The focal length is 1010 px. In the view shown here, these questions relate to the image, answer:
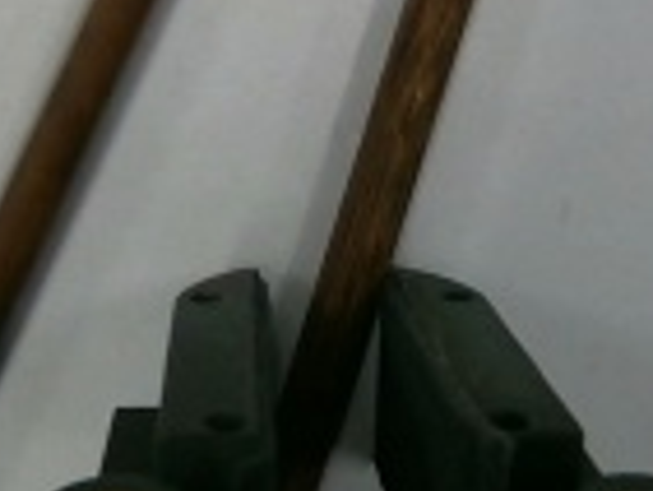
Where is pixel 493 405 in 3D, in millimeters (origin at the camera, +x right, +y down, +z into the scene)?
(12, 12, 74)

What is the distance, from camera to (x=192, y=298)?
99 millimetres

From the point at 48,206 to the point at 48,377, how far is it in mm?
19

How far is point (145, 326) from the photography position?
10.7 centimetres

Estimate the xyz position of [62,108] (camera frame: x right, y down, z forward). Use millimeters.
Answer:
(-27, -14, 102)

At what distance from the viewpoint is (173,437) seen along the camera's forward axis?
0.069 metres

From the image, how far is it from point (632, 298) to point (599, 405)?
0.040 feet

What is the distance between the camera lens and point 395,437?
0.091 metres

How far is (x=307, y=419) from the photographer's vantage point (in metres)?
0.097

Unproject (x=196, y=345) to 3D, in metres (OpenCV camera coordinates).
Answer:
(-0.011, 0.008, 0.082)

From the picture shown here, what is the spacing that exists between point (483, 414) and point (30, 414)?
56mm

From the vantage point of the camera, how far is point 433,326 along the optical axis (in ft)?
0.285

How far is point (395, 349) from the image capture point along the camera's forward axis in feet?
0.300

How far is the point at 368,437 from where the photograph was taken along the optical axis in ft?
0.326

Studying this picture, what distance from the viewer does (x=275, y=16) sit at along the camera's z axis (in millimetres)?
103

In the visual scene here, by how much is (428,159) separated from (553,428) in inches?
1.65

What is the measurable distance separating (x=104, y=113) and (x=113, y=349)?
0.083 ft
